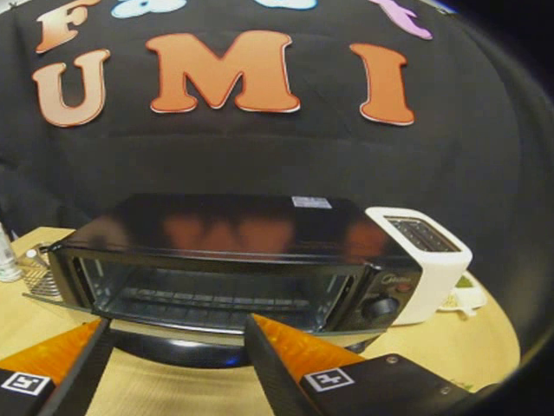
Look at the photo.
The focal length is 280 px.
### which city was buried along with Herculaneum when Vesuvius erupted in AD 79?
Pompeii

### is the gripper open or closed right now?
open

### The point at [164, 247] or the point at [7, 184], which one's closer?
The point at [164, 247]

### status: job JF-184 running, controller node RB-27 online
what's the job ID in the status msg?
The job ID is JF-184.

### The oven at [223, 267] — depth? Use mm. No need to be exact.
235 millimetres

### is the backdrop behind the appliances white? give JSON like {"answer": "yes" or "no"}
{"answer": "no"}

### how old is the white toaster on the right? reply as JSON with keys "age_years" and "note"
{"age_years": null, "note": "can't tell the toaster's age from a photo"}

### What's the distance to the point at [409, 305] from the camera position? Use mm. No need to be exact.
348 millimetres

